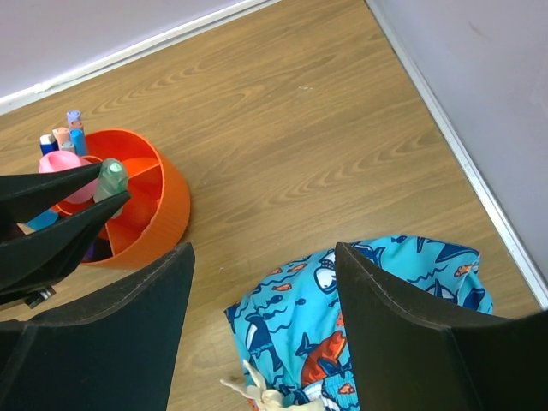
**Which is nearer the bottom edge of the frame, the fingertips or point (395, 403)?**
Point (395, 403).

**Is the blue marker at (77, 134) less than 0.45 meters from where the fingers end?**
Yes.

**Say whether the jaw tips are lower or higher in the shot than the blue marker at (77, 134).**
Lower.

